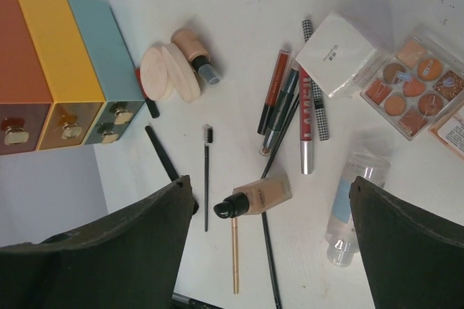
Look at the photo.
Would choosing the foundation bottle located at 260,196 be an error if the request was for whichever of the foundation bottle located at 260,196 and the white packet located at 337,52 is further left in the image?
no
If a divider were set up midway between the foundation bottle located at 260,196 and the palette, which compartment would the palette end up in, from the camera's view: left or right?
right
If the robot kept only the right half of the image, would the white packet located at 337,52 still be visible?
yes
Suppose the palette was the goal and the gripper had been traveling to the left as the camera sees it. Has it stopped short or overshot?
overshot
